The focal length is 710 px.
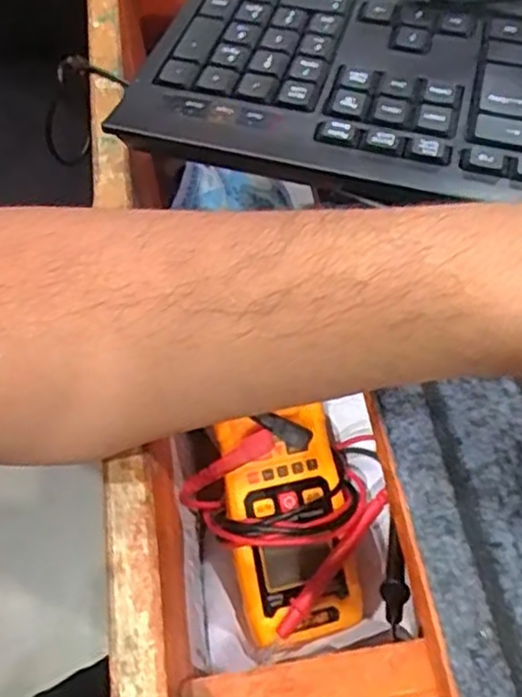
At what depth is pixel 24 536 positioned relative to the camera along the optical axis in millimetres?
1031

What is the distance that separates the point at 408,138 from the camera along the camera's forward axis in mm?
291

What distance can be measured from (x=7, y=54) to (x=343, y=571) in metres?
0.52

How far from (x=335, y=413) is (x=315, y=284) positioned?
210mm

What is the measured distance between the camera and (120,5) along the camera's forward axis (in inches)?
15.74

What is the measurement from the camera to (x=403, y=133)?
11.52 inches

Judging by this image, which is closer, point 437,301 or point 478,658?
point 437,301

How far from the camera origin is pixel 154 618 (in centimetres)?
23.5

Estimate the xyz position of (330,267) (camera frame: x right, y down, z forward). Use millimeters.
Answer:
(18, -22, 187)

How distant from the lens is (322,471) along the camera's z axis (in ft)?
1.16

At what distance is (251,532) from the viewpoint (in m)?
0.34

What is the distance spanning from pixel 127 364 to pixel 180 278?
0.102 feet

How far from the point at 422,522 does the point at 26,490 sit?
0.89 meters

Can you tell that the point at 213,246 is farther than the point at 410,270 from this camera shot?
Yes

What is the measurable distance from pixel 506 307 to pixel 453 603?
0.11m

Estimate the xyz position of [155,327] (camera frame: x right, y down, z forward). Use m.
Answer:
(-0.030, -0.006, 0.206)

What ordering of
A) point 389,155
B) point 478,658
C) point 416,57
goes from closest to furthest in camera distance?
point 478,658 < point 389,155 < point 416,57

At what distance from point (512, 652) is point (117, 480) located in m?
0.14

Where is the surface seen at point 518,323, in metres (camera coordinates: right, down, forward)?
(0.061, -0.006, 0.168)

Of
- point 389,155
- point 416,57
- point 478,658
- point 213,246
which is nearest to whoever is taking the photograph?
point 213,246

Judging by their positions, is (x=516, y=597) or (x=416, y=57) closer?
(x=516, y=597)

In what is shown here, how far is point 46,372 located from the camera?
0.713 ft

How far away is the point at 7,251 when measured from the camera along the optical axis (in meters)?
0.22
